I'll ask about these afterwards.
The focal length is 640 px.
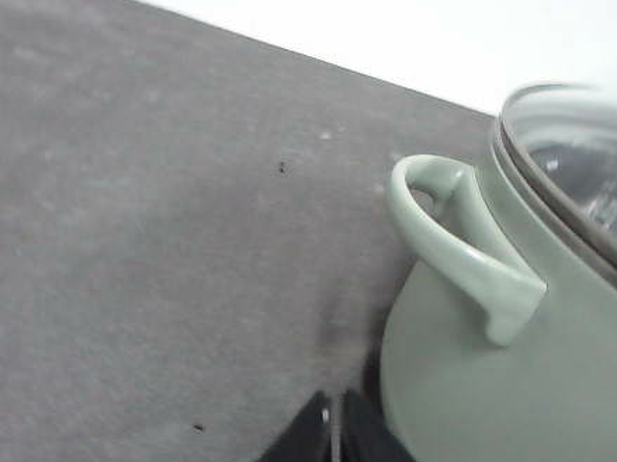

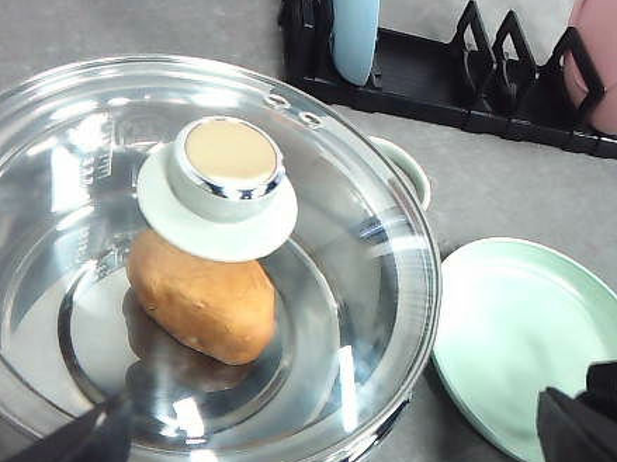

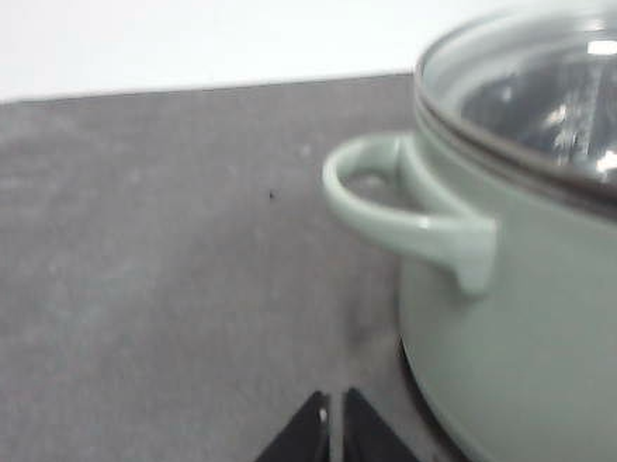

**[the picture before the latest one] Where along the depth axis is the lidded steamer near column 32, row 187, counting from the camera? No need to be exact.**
Approximately 344 millimeters

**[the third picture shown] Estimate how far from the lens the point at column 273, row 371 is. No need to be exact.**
Approximately 318 millimeters

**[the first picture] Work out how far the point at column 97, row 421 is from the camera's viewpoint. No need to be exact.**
Approximately 253 millimeters

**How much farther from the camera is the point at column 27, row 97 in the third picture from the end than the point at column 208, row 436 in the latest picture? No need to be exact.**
174 millimeters

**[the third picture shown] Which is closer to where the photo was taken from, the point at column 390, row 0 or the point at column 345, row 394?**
The point at column 345, row 394

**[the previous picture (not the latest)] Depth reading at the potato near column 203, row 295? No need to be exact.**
Approximately 338 millimeters

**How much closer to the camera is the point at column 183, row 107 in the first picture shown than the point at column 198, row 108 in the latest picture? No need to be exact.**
159 millimeters

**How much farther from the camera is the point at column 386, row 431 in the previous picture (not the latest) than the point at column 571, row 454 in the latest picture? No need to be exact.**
112 millimeters

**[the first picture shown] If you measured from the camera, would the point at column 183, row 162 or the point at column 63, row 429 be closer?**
The point at column 63, row 429

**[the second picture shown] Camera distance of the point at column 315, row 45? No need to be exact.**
Approximately 581 millimeters

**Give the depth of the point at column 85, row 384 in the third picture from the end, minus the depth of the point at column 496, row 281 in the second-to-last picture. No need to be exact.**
-279 millimeters

